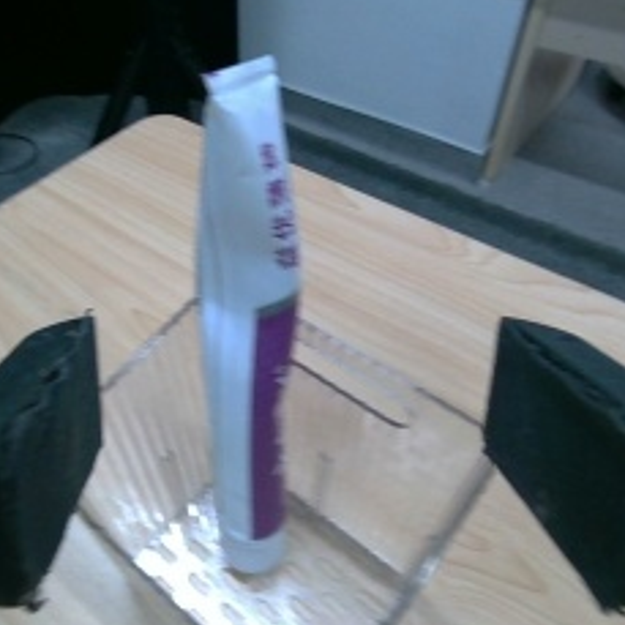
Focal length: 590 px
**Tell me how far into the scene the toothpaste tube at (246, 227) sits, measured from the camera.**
17.0 centimetres

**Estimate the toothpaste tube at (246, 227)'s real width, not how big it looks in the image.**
3.2 centimetres

